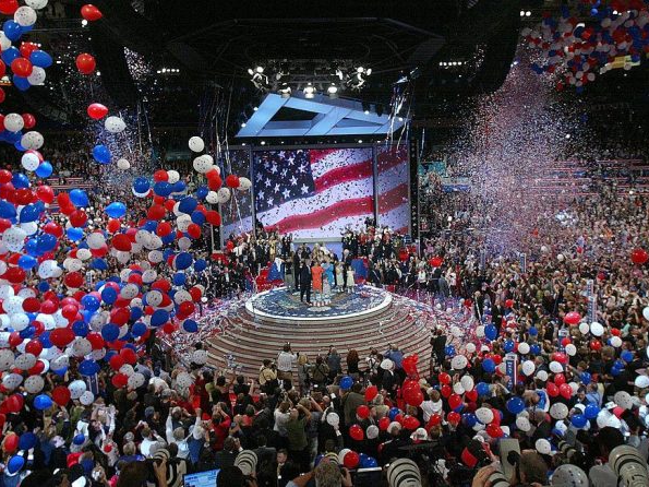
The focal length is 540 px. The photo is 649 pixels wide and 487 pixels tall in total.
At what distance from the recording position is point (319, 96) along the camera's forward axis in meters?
18.9

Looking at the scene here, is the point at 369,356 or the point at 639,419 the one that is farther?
the point at 369,356

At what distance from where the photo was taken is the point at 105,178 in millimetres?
23996

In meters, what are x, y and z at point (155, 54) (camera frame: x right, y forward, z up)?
(-3.55, 11.15, 3.97)

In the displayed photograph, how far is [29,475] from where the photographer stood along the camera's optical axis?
4367 millimetres

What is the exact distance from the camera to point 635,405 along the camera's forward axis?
6.36 metres

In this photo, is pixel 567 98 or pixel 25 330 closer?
pixel 25 330

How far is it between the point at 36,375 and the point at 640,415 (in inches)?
287

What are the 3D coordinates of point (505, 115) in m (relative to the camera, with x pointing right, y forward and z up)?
(8.09, 24.20, 5.73)

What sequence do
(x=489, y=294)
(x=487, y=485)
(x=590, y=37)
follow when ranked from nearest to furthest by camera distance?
1. (x=487, y=485)
2. (x=590, y=37)
3. (x=489, y=294)

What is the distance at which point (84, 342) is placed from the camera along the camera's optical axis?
6.71m

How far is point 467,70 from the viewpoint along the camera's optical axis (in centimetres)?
2122

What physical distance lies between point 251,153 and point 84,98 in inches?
270

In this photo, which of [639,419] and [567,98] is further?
[567,98]

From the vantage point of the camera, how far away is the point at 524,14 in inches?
674

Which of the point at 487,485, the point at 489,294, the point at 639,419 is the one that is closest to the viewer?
the point at 487,485

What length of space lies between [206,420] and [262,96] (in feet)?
42.6

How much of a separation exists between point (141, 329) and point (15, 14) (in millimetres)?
4109

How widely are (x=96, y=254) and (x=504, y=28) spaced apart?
35.3 feet

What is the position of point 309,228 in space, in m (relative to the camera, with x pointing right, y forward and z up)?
(-0.66, 22.77, 0.63)

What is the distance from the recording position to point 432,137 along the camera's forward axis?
1067 inches

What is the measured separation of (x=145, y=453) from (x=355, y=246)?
1258 centimetres

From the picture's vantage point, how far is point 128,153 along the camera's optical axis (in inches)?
951
